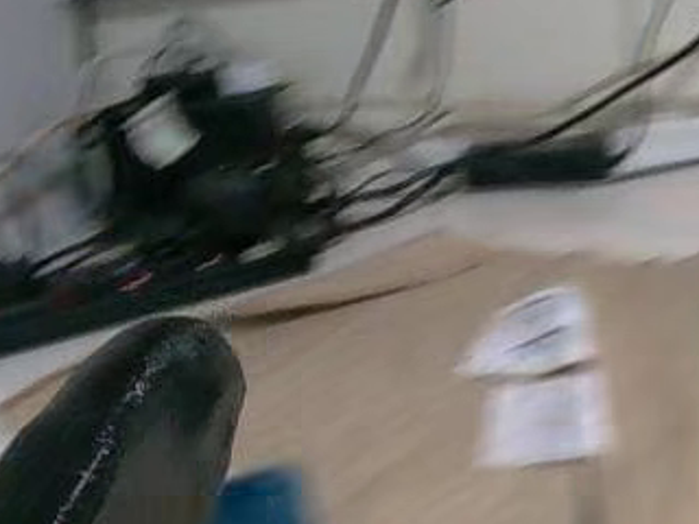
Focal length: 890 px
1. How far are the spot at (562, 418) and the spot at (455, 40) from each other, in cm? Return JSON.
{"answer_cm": 45.0}
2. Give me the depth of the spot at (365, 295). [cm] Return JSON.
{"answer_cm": 57.5}
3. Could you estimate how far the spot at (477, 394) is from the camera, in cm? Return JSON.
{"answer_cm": 42.3}
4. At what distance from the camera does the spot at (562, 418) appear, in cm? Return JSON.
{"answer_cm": 38.2}
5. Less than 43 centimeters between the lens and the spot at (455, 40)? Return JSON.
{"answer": false}
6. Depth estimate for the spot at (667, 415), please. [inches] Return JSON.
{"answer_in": 14.4}
